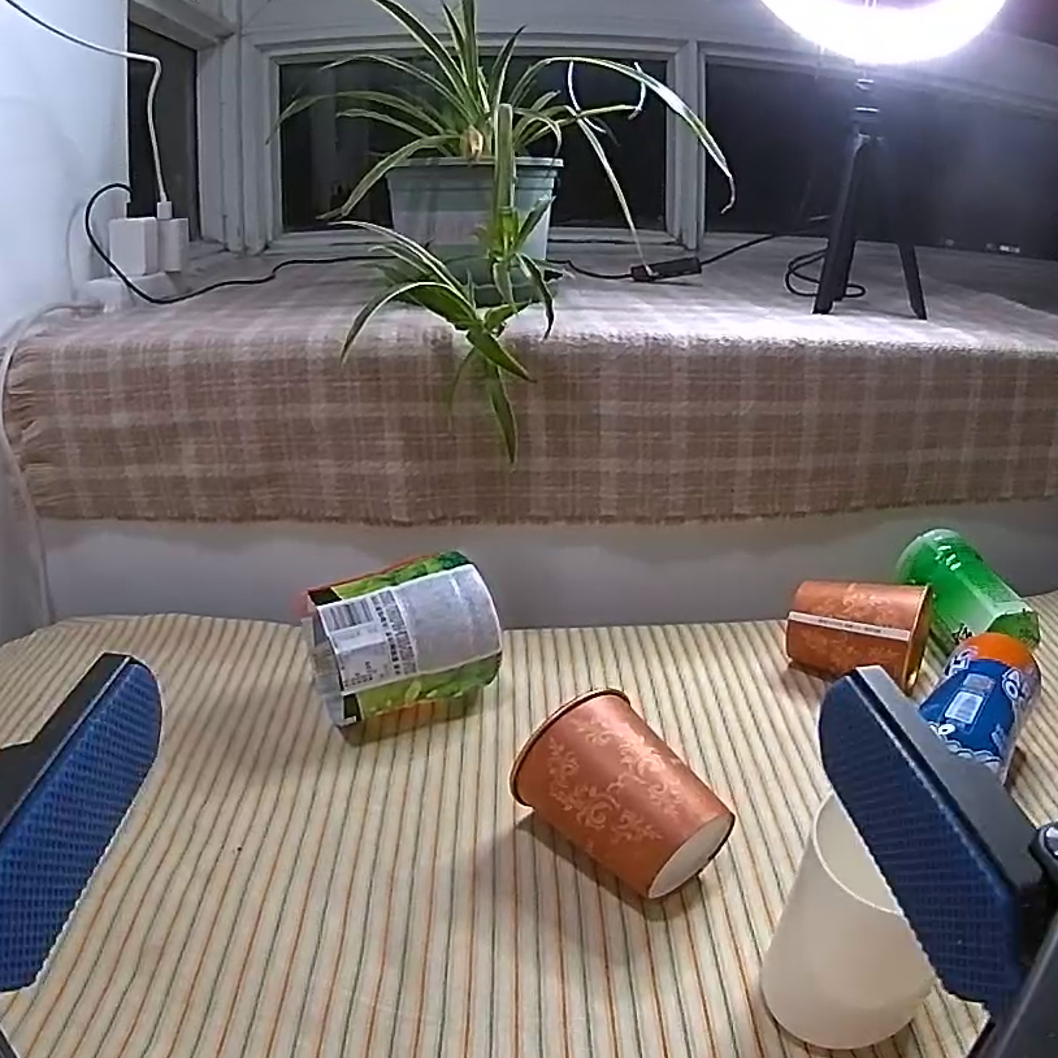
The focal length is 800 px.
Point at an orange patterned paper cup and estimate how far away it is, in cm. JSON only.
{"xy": [620, 790], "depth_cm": 31.0}
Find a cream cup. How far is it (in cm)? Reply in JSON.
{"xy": [838, 933], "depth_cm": 20.6}
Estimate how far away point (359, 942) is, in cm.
28.8
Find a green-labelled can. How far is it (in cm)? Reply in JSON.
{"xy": [403, 647], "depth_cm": 41.2}
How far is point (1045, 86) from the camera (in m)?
1.128
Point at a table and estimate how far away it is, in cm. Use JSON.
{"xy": [351, 985], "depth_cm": 26.6}
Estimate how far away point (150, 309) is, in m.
0.644
